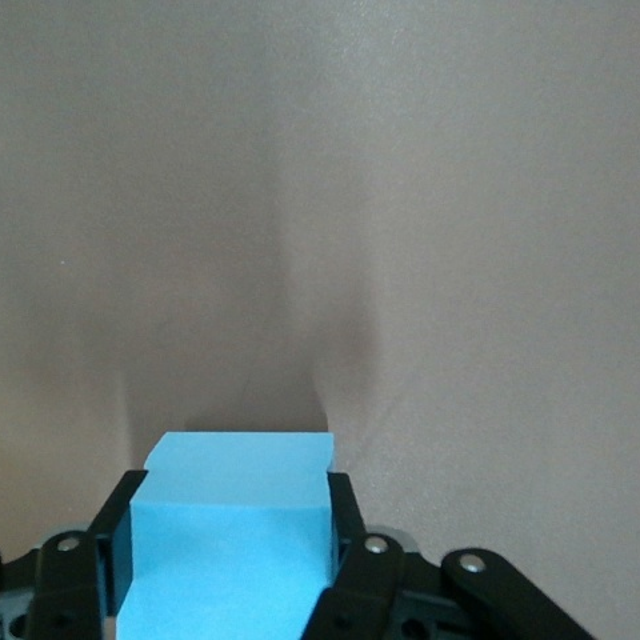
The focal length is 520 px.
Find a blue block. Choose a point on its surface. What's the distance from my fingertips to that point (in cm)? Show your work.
Where the fingertips would meet: pixel (235, 521), depth ≈ 16.4 cm
Blue block: pixel (230, 507), depth ≈ 12.8 cm
Ahead = object depth − fingertip depth = 12.8 − 16.4 = -3.6 cm
Right of the fingertips ≈ 0.1 cm
Down from the fingertips ≈ -1.7 cm
Total distance = √(ahead² + right² + down²) = √((-3.6)² + 0.1² + (-1.7)²) = 4.0 cm
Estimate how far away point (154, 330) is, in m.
0.192
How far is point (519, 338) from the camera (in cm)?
18.4
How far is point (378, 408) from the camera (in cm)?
18.9
